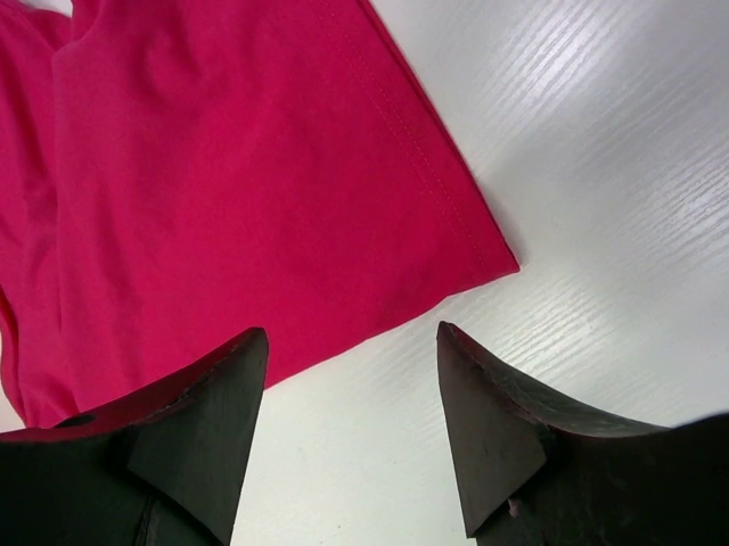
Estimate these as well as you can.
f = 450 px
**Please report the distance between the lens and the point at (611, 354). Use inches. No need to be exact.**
9 in

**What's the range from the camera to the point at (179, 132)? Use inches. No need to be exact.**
11 in

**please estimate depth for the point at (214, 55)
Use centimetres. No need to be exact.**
25 cm

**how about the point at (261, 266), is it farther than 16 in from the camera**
no

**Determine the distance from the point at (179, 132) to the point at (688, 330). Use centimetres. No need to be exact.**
29 cm

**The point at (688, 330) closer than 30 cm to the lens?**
yes

